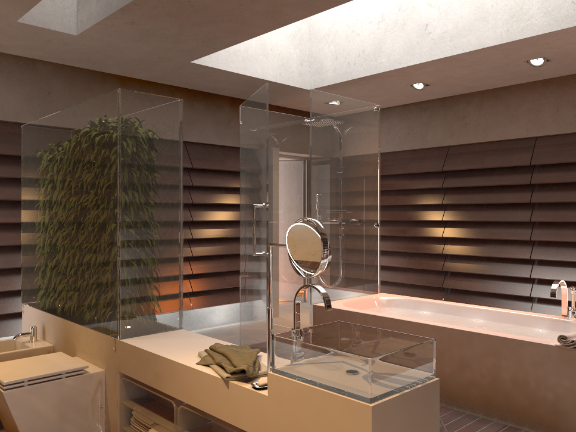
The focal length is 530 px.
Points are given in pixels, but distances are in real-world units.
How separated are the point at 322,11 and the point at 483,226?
3.36m

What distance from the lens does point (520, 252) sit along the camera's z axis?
540 centimetres

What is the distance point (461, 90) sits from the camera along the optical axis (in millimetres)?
5507

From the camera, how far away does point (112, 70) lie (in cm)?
474

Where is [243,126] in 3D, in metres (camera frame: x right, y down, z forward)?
(-0.40, -0.79, 4.68)

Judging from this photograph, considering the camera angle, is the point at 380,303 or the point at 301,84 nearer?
the point at 380,303

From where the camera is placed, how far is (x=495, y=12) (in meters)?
4.03

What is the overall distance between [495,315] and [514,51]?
2073mm

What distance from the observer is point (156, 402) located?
2.51m

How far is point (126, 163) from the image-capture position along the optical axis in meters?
2.54

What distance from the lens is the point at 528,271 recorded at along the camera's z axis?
5.34m

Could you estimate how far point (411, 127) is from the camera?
6.39 meters

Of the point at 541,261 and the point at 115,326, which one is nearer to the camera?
the point at 115,326

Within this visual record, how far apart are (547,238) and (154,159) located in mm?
4133

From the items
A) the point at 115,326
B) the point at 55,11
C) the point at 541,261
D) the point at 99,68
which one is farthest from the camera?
the point at 541,261

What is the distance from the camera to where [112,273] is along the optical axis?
2.57 meters

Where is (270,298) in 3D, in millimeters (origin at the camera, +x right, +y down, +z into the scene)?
(-58, 277, 1780)

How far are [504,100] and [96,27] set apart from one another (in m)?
4.09

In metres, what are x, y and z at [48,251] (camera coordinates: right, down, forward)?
(-1.45, 0.21, 3.19)

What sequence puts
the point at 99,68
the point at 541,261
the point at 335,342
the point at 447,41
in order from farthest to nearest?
the point at 541,261 > the point at 99,68 > the point at 447,41 > the point at 335,342

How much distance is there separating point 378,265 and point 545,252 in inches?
70.6

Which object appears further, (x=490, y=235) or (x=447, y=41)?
(x=490, y=235)

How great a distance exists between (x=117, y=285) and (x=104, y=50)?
7.82 ft
